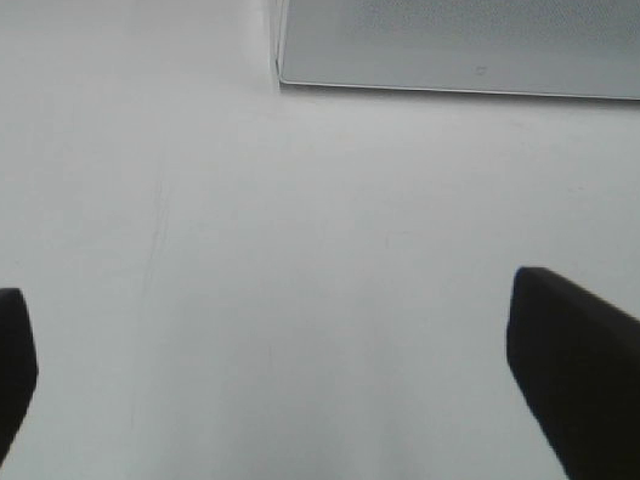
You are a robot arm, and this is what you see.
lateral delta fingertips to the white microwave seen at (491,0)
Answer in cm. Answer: 17.4 cm to the right
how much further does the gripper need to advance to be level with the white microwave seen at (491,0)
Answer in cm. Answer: 38.2 cm
